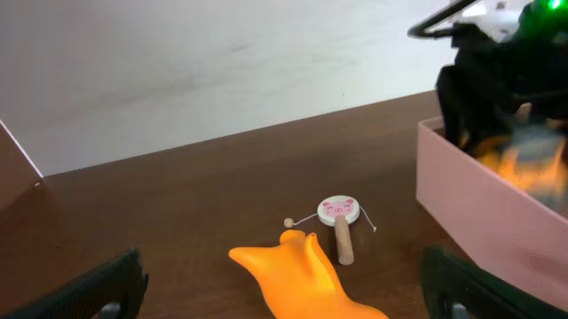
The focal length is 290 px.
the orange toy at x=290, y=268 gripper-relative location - Right by 0.2 inches; down by 4.0 inches; forward by 3.7 inches.
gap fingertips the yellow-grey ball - 10.4 inches.
